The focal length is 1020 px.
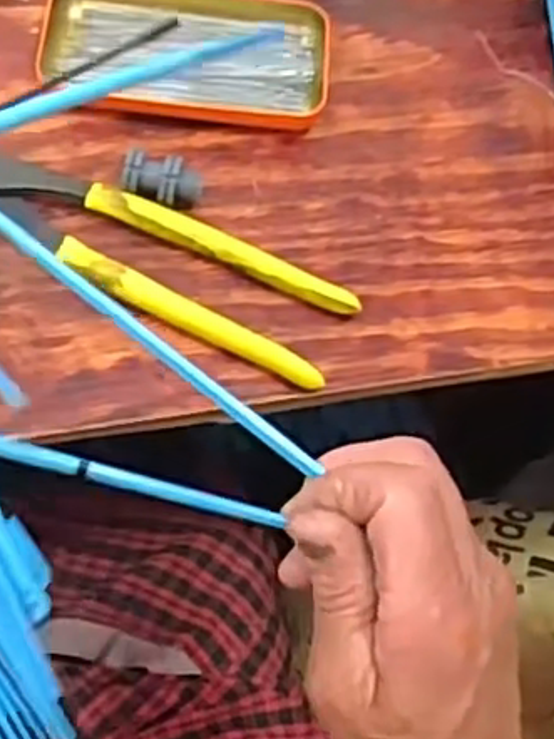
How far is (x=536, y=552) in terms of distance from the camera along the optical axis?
0.89 meters

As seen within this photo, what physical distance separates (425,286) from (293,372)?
0.09m

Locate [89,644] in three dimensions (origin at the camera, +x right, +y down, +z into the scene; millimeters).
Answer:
(-116, 169, 620)

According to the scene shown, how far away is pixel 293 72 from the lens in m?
0.54

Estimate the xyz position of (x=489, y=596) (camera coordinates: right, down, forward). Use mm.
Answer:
(64, 70, 326)

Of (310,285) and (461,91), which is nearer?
(310,285)

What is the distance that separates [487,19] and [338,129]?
0.389ft

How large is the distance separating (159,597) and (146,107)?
0.30 m

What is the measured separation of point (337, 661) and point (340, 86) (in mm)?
329

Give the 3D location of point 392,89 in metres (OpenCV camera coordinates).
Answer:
(0.060, -0.149, 0.556)

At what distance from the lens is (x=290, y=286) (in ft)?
1.59

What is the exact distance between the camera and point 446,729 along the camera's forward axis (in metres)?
0.32

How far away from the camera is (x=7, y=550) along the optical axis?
16.33 inches

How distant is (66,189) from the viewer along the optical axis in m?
0.49

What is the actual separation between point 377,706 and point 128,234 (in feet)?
0.84

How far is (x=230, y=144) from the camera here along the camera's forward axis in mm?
522

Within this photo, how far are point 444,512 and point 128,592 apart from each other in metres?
0.35

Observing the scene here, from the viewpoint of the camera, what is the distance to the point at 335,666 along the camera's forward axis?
0.33 metres

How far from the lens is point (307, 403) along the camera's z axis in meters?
0.47
